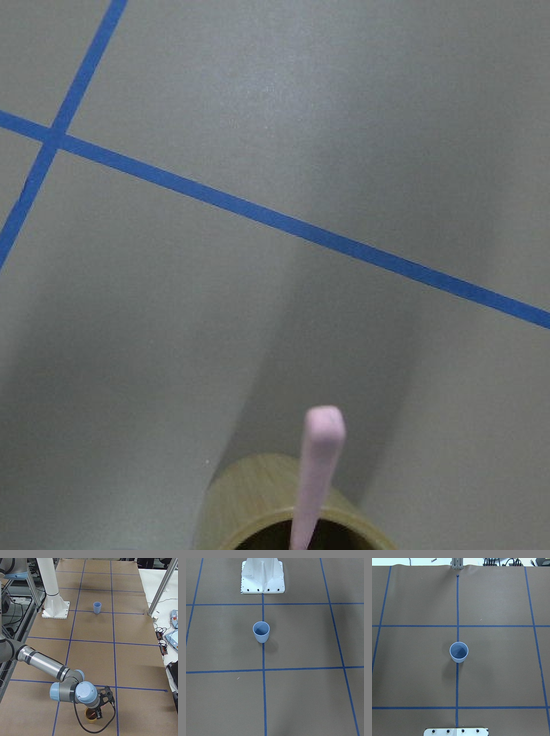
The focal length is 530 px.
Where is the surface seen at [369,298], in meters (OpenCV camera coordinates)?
(0.058, 0.014, 0.329)

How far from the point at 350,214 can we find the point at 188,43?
0.155 meters

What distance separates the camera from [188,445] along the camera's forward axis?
0.989 ft

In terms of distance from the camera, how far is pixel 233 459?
0.303 metres

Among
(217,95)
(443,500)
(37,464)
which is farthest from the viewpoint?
(217,95)

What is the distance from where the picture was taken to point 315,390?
1.034 ft

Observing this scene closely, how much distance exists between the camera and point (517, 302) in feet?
1.111

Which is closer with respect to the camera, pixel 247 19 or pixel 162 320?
pixel 162 320

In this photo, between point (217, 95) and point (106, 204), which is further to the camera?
point (217, 95)

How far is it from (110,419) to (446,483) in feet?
0.648

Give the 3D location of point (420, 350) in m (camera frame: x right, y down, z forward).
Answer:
(0.088, 0.045, 0.327)

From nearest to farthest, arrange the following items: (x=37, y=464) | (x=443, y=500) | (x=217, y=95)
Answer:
(x=37, y=464), (x=443, y=500), (x=217, y=95)

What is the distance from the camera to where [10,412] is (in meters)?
0.293

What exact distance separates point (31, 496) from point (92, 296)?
116 mm

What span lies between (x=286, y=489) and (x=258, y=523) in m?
0.030

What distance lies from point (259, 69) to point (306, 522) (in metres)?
0.278

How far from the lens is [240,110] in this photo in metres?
0.341

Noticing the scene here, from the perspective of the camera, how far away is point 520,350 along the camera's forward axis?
13.15 inches

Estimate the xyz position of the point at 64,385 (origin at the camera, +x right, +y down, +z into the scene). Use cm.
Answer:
(-12.1, 6.4, 29.9)

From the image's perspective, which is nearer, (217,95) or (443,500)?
(443,500)

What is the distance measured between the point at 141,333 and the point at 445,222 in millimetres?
202

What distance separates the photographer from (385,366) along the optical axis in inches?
12.71

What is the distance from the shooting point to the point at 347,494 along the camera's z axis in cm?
30.7
